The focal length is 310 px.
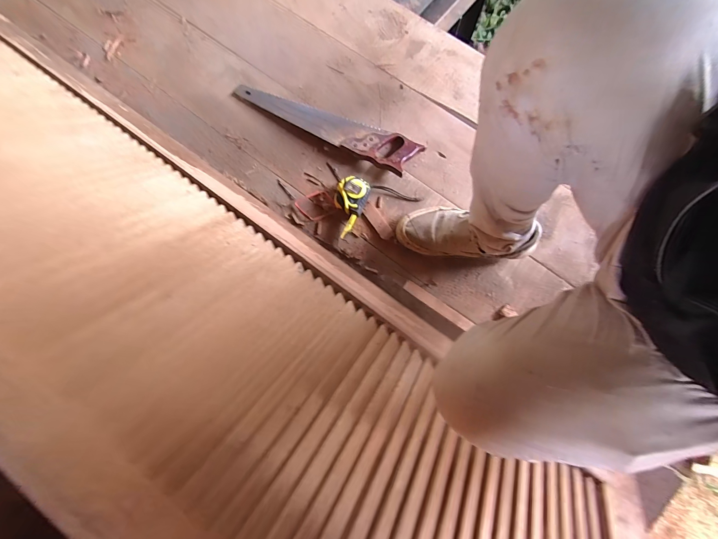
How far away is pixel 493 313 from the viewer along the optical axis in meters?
0.649

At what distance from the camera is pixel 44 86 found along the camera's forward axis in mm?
663

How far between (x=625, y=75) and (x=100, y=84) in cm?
102.9

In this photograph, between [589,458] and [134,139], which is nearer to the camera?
[589,458]

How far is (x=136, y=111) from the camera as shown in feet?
2.404

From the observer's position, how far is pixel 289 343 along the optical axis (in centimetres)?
48.8

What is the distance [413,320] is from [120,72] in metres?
0.933

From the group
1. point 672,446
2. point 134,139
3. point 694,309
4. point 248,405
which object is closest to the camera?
point 694,309

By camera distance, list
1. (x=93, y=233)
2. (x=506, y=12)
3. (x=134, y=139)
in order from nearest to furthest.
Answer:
1. (x=93, y=233)
2. (x=134, y=139)
3. (x=506, y=12)

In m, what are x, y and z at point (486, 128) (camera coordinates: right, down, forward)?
(0.147, -0.163, 0.354)

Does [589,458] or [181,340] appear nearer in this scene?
[589,458]

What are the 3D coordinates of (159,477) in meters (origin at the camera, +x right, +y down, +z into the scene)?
(-0.206, 0.215, 0.316)

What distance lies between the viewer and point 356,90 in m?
0.761

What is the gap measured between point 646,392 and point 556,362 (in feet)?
0.252

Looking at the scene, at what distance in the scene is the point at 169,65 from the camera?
77.5 cm

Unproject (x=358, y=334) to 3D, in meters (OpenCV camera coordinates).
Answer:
(-0.001, 0.117, 0.547)

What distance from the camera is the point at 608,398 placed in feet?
0.992

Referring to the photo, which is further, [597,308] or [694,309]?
[597,308]

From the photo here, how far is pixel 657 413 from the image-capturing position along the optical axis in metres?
0.296

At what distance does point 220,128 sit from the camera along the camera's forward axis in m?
0.738

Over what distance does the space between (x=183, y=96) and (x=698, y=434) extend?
41.92 inches

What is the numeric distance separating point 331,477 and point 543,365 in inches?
11.35

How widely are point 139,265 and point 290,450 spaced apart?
35.7cm
